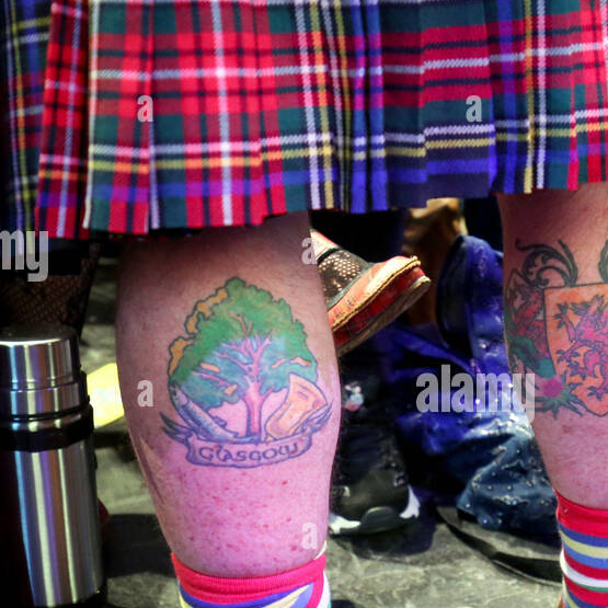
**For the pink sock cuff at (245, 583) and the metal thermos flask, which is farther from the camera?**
the metal thermos flask

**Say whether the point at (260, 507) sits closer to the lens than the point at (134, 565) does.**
yes

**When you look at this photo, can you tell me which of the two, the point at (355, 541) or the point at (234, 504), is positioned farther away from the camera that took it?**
the point at (355, 541)

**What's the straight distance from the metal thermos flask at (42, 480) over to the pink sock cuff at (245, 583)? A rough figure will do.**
roughly 365 mm

